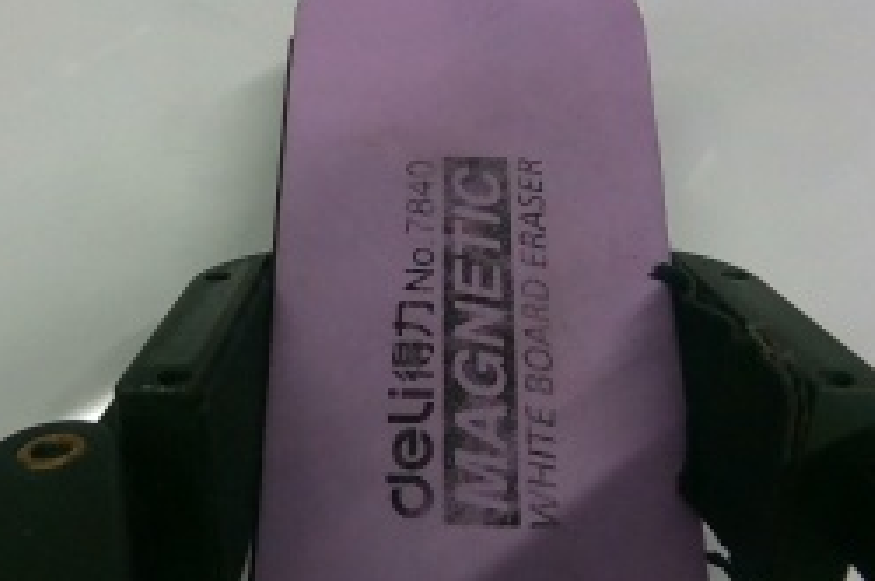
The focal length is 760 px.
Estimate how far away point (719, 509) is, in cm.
7.6
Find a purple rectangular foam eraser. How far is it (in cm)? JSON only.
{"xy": [481, 540], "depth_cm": 7.8}
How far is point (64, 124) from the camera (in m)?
0.138
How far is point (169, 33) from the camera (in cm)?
14.4
